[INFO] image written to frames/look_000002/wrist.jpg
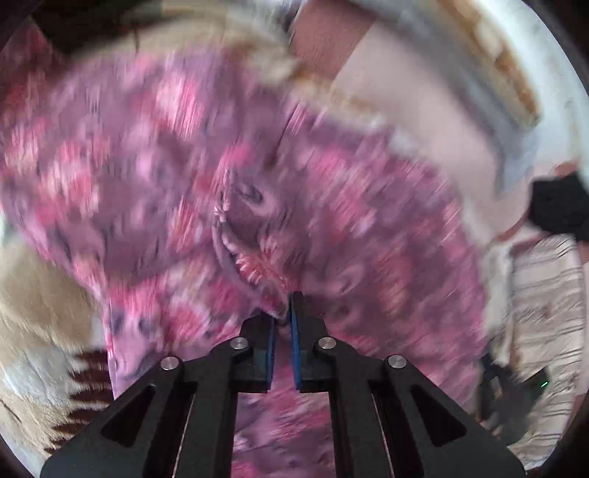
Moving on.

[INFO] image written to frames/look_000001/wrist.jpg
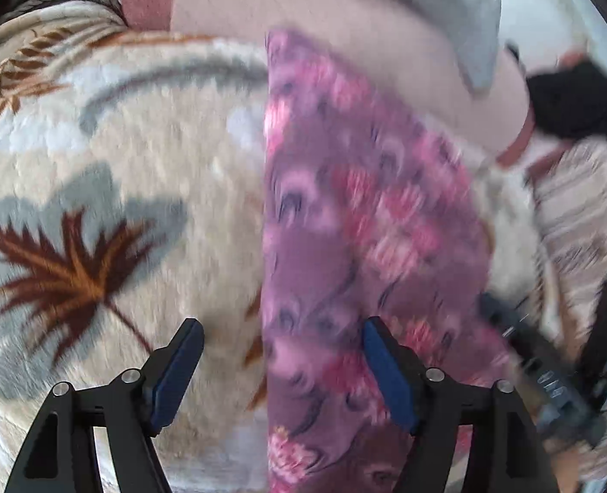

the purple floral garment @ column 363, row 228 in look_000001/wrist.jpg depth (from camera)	13.6 centimeters
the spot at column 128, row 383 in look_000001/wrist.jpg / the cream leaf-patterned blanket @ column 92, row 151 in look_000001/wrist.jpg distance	12.1 centimeters
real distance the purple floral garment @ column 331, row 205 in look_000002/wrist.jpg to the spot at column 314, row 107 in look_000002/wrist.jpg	9.7 centimeters
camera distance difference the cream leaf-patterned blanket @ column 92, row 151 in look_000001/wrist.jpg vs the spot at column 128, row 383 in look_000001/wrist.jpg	4.3 centimeters
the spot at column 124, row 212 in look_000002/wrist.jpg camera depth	9.1 centimeters
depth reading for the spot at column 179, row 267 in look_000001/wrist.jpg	10.9 centimeters
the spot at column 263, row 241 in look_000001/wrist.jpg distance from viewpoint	12.5 centimeters
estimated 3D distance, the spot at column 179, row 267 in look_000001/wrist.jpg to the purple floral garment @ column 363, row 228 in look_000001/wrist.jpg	9.3 centimeters
